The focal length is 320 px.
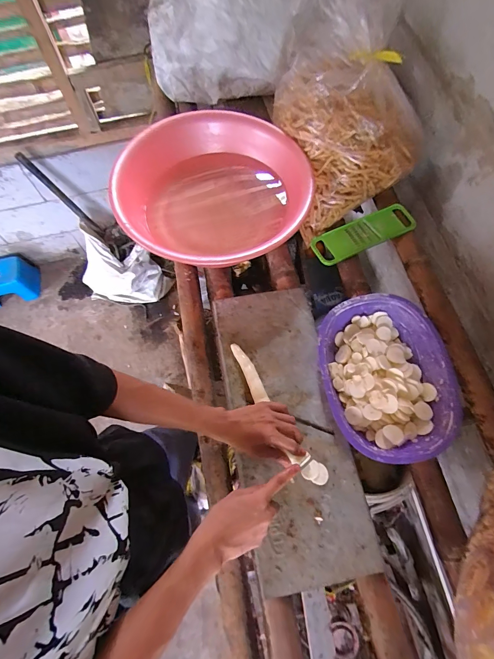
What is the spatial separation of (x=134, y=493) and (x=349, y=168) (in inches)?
29.30

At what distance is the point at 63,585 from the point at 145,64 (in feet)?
4.782

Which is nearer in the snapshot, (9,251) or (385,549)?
(385,549)

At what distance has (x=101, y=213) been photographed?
153.4 centimetres

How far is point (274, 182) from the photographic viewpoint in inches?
31.84

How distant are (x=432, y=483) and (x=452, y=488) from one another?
0.538m

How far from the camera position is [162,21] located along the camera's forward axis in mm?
849

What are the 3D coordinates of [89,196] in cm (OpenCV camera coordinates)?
(-73.5, -60.8, 149.7)

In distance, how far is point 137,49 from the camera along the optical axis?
1115mm

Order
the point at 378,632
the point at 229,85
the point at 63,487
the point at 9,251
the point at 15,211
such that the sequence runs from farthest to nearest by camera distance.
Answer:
1. the point at 9,251
2. the point at 15,211
3. the point at 229,85
4. the point at 378,632
5. the point at 63,487

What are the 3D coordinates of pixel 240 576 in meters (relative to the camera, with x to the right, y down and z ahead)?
(-0.011, 0.393, 0.485)

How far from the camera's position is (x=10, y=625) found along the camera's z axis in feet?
0.676

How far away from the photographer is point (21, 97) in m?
1.241

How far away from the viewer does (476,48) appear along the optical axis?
65.6 centimetres

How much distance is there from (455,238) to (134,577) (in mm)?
923

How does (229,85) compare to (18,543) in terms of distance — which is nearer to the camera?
(18,543)

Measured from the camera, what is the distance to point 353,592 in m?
1.241

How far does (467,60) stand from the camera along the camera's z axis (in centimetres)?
66.9

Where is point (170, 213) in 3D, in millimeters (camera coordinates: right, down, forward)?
(-185, -274, 780)

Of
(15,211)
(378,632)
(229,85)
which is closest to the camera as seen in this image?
(378,632)

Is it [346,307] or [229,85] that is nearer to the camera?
[346,307]

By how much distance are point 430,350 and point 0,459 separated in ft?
2.107

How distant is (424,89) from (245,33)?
18.25 inches
